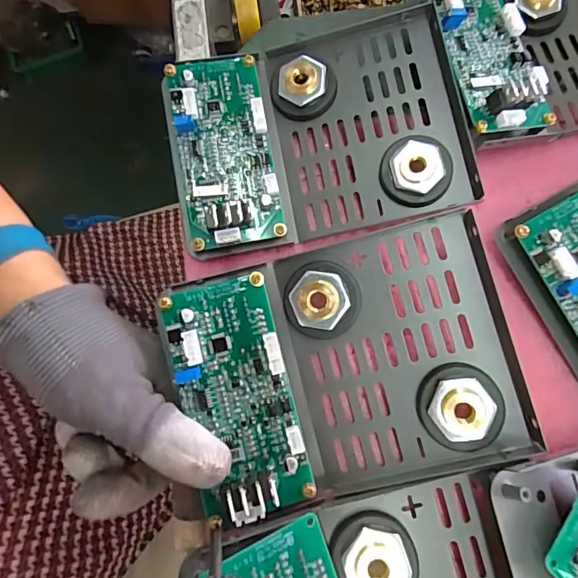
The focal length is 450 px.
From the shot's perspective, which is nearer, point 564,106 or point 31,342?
point 31,342

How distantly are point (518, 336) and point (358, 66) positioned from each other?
175 mm

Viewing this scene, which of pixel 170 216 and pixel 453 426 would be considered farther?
pixel 170 216

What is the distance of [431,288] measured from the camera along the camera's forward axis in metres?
0.218

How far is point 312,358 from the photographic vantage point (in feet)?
0.771

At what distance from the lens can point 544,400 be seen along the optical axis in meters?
0.233

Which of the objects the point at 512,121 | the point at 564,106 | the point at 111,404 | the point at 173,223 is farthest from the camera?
the point at 173,223

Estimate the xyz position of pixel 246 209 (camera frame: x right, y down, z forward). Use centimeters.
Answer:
(-2.1, -4.1, 22.6)

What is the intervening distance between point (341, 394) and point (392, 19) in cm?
21.0

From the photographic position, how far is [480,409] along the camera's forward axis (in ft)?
0.674

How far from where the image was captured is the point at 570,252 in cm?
21.9

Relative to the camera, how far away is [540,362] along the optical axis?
0.237 meters

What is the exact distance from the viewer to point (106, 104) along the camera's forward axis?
3.484 feet

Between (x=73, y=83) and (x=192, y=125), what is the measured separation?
101.8 centimetres

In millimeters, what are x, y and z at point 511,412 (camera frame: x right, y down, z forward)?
(105, 57, 213)

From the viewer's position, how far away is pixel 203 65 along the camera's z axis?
0.242 m

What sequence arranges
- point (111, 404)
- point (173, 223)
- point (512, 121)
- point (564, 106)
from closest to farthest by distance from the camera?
point (111, 404) < point (512, 121) < point (564, 106) < point (173, 223)

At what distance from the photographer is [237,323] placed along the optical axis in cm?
22.0

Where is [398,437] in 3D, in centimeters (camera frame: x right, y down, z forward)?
(5.4, 7.1, 22.5)

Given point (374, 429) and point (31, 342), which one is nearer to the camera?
point (31, 342)

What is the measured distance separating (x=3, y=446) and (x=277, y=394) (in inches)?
6.63

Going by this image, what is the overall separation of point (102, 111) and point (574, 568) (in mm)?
1181

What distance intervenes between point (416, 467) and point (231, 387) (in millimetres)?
96
